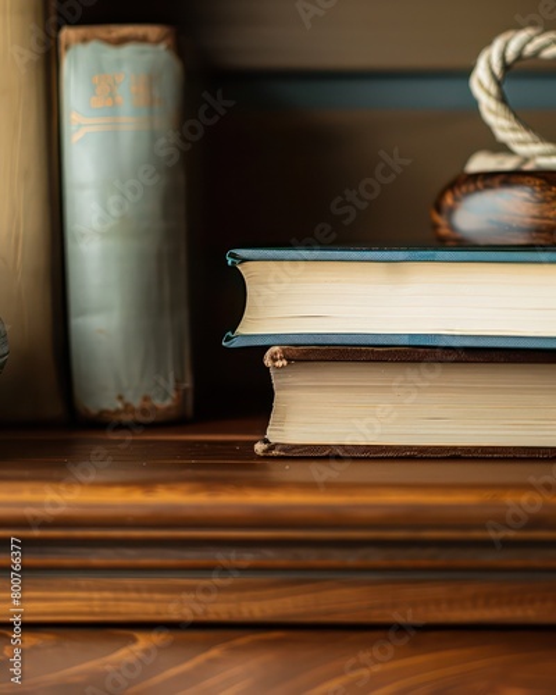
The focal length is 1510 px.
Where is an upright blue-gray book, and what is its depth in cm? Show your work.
Location: (124, 223)
Opposite edges: (116, 28), (132, 417)
Apparent size = sqrt((132 - 116)^2 + (417 - 28)^2) = 389 px
Actual size: about 20.0 cm
Depth = focal length * actual size / apparent size = 1510 * 20.0 / 389 = 77.6 cm
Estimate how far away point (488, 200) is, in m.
0.785
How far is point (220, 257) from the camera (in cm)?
92.1
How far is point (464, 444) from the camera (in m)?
0.696
